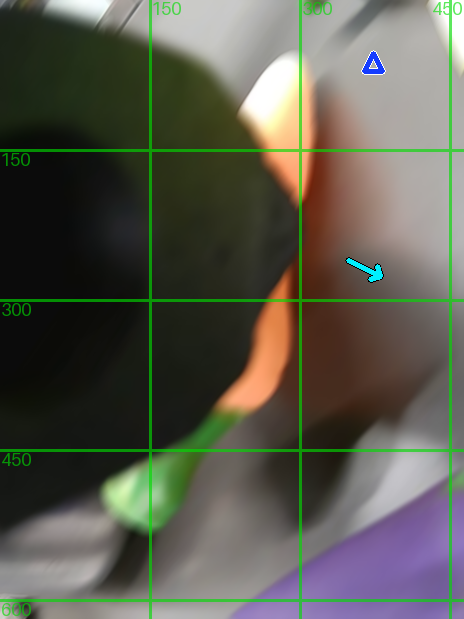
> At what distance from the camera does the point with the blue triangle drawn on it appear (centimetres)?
11.2 cm
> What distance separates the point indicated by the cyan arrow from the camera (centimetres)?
10.4 cm
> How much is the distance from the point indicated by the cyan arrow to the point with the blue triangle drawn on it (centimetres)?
6.2 cm
